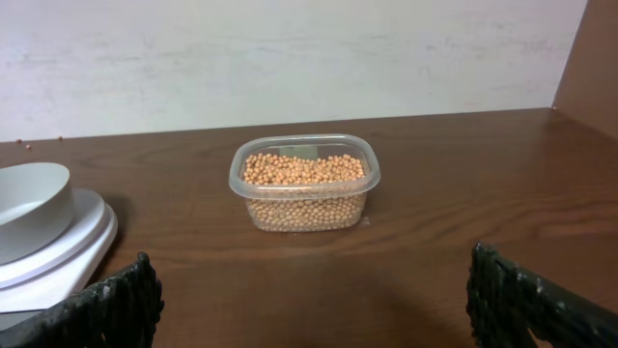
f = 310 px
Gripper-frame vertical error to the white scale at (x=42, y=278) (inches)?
down 5.2 in
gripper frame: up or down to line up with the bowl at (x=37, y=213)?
down
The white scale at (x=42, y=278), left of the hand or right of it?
left
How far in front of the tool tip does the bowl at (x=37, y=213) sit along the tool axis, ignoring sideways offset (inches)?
6.1 in
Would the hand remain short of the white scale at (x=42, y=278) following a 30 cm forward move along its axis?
nope
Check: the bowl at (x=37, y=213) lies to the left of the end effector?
yep
